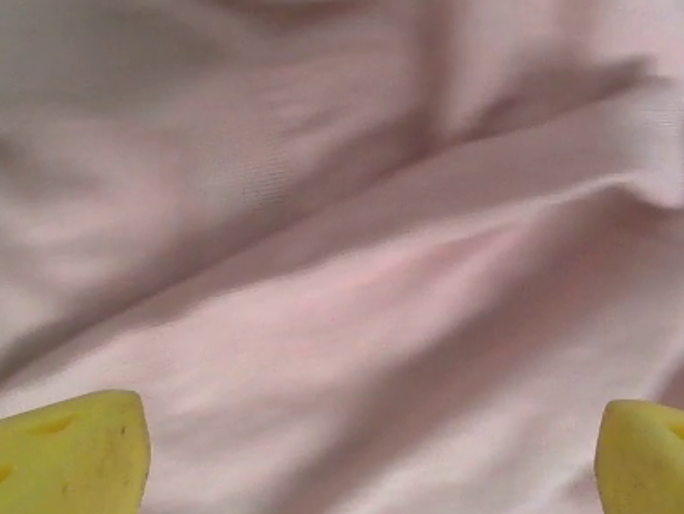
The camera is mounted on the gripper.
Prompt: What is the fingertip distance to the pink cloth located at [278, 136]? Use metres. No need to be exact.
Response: 0.09 m.

